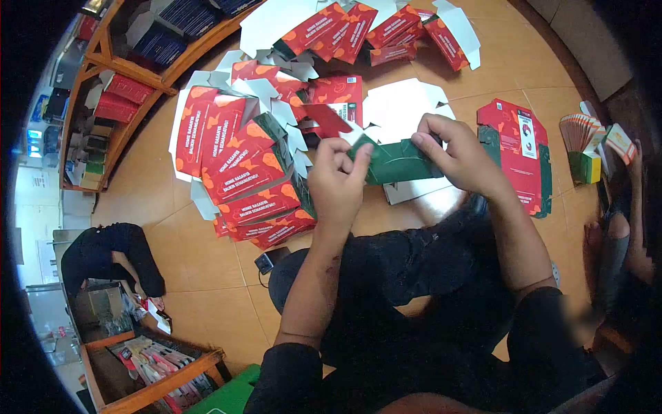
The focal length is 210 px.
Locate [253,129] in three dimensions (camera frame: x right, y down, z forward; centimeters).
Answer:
(-14.2, -13.3, 31.7)

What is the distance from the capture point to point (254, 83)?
0.374 m

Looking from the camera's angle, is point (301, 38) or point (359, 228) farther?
point (359, 228)

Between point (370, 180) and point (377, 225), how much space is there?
0.290m

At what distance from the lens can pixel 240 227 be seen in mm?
430

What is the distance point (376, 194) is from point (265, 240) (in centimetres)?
31.6

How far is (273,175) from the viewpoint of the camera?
14.30 inches

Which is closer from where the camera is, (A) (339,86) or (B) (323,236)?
(B) (323,236)

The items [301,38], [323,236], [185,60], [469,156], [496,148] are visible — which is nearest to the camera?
[469,156]

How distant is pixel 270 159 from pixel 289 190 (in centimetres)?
6.8

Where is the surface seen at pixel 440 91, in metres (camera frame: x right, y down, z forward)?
(0.313, -0.359, 0.522)

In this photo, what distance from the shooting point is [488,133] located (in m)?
0.486

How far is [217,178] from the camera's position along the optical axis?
0.352 metres

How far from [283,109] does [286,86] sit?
5.4 cm

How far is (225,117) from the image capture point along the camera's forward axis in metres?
0.304

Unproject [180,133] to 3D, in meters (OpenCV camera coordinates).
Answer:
(-0.289, -0.138, 0.292)

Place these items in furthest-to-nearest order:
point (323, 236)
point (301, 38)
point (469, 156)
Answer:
point (301, 38) > point (323, 236) > point (469, 156)

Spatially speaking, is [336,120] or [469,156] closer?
[469,156]

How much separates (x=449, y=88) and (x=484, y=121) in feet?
0.526

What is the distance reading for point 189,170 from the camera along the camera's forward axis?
32.4 cm

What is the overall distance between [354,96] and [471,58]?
488 mm

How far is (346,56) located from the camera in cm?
42.2

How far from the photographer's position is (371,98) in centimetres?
58.1
